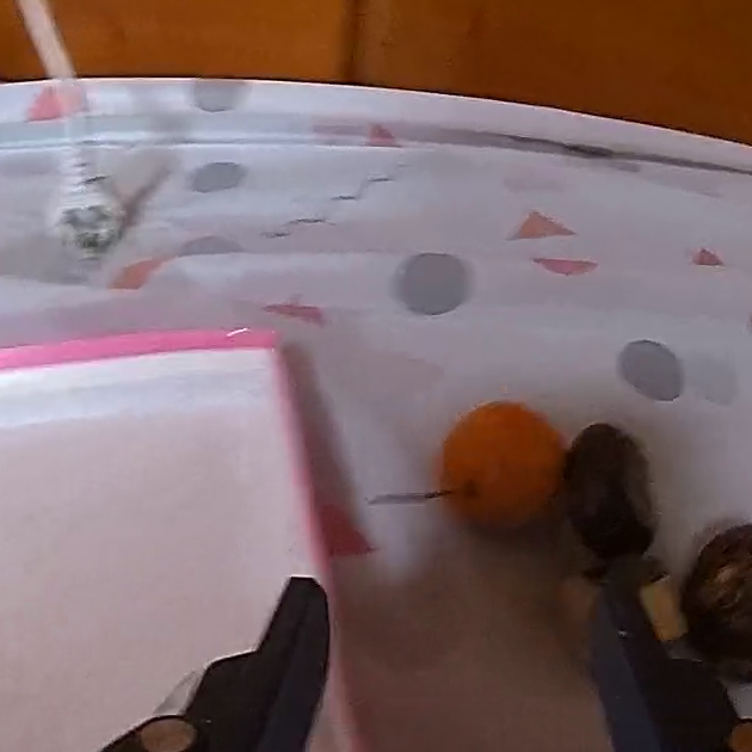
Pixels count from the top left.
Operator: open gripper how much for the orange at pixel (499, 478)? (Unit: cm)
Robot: About 3.6 cm
